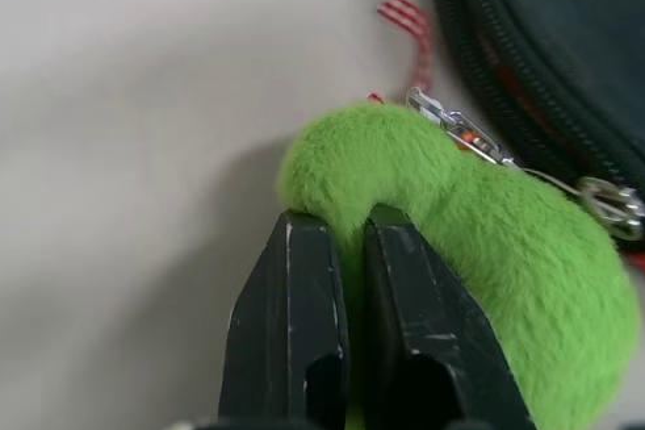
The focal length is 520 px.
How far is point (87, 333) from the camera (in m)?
0.10
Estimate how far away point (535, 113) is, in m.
0.11
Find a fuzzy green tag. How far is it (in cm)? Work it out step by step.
Pixel: (490, 251)
Opposite edges: (290, 147), (628, 360)
Size in pixels = sqrt((628 - 290)^2 + (360 - 147)^2) = 400 px
Real size ≈ 6.9 cm
Depth = focal length * real size / size in pixels = 520 * 6.9 / 400 = 9.0 cm
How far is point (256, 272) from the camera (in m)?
0.08
